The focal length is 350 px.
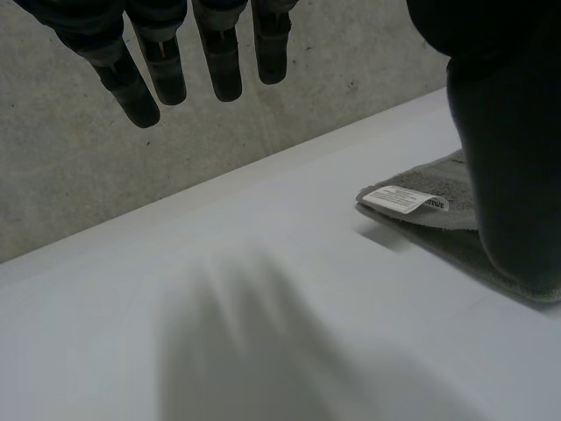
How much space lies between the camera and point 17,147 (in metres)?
0.529

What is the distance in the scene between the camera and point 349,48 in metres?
0.690

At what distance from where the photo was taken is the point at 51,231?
576mm

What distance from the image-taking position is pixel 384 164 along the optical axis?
495 mm

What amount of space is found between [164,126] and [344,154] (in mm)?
315

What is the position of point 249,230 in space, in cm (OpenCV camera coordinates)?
(-4.0, 2.1, 42.8)

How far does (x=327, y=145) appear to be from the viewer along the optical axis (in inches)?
25.32

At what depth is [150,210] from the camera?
23.02 inches

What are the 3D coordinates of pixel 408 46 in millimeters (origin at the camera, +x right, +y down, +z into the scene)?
(275, -361, 737)

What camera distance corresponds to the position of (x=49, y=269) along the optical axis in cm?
46.2

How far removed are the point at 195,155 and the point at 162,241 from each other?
0.736ft

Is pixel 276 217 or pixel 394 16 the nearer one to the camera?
pixel 276 217

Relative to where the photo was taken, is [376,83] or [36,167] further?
[376,83]

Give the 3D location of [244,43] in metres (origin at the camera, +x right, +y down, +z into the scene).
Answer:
(-0.065, -0.304, 0.612)

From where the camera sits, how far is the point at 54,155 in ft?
1.805

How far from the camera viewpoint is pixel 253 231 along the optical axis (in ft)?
1.380

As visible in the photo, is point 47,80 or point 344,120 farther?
point 344,120

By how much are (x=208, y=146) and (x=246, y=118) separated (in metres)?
0.089

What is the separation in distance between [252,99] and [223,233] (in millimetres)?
319

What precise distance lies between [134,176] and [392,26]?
59.8cm

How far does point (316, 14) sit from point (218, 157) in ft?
1.083
